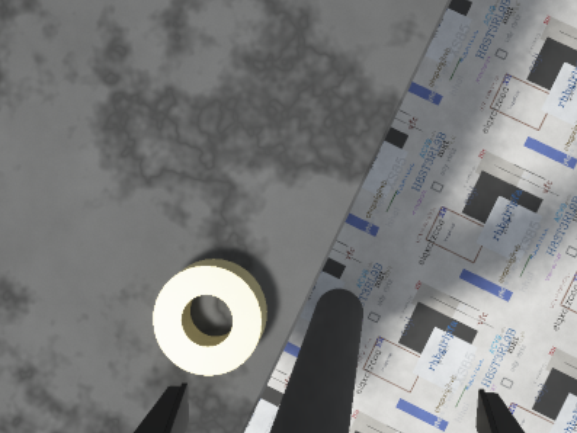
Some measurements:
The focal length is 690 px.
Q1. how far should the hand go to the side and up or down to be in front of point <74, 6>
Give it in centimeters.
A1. The move is 17.0 cm to the left and 4.3 cm up.

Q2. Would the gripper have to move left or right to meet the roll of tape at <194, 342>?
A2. Left, judging by the image.

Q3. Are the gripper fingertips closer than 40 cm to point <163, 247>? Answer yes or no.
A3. yes

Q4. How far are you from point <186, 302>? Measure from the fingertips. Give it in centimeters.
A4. Around 30.7 cm to point <186, 302>.

